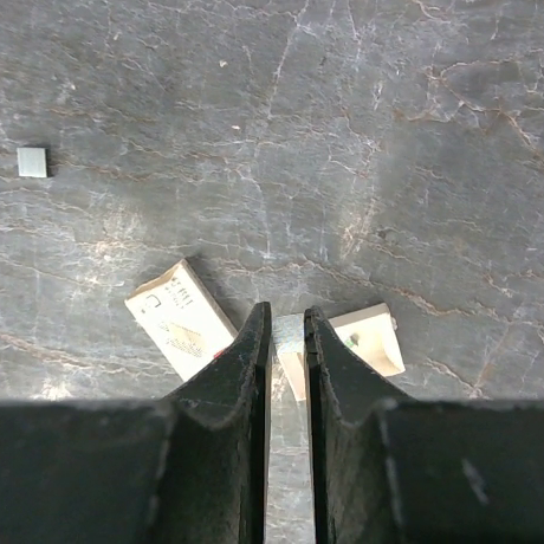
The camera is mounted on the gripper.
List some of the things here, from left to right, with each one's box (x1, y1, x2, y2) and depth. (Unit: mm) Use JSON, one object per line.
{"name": "white cardboard box", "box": [125, 260, 237, 382], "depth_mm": 199}
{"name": "white cardboard box", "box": [273, 304, 404, 401], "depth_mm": 210}

